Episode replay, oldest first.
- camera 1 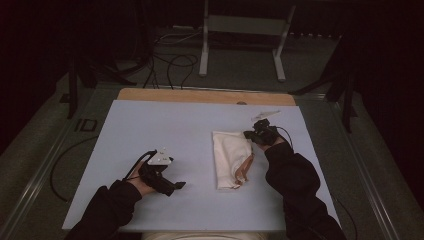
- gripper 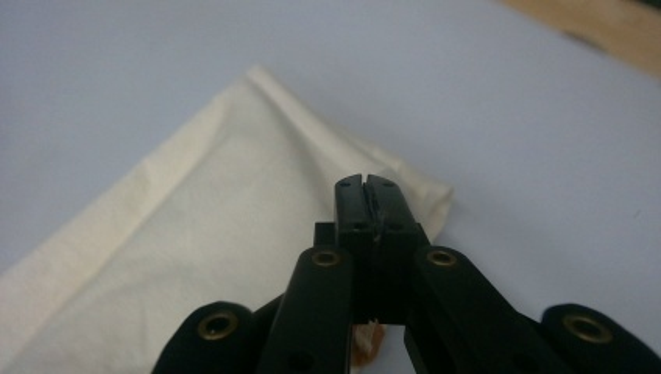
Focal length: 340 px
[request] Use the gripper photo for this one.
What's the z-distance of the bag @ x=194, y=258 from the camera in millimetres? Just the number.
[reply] 155
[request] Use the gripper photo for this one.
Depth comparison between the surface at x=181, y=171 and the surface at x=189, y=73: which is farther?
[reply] surface at x=189, y=73
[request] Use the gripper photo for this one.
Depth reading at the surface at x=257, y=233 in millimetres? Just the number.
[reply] 160
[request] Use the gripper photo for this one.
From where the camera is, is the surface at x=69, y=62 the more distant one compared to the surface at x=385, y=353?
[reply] Yes.
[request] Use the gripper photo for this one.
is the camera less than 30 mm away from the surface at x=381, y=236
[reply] No.
